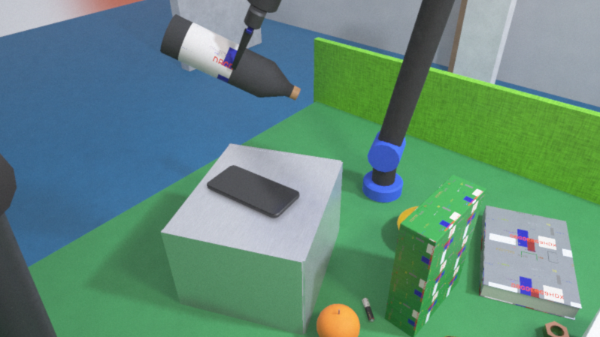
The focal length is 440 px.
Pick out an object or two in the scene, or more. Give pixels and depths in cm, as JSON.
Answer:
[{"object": "bottle", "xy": [221, 59], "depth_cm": 94.5}, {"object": "box", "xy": [431, 253], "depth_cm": 61.2}, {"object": "phone", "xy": [253, 191], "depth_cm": 75.4}, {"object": "nut", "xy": [556, 329], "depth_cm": 72.9}]

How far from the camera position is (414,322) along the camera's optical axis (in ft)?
2.314

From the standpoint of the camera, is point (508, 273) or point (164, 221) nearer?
point (508, 273)

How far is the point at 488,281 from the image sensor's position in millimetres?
782

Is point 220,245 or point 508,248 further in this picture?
point 508,248

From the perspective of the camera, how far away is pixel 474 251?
883mm

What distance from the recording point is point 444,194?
2.229 feet

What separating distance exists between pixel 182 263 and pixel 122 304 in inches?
6.76

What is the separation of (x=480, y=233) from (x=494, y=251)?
0.086 meters

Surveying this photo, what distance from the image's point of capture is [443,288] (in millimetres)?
749

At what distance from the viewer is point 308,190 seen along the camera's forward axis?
767 mm

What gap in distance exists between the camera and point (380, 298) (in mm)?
794

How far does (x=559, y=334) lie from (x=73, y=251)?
0.910 meters

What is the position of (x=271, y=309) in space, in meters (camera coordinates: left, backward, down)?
(0.046, -0.718, 0.230)

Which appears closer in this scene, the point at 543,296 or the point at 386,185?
the point at 543,296

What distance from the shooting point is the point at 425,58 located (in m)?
0.813

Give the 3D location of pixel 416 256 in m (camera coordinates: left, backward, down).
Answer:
(-0.167, -0.636, 0.126)

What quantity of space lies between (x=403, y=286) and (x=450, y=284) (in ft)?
0.439
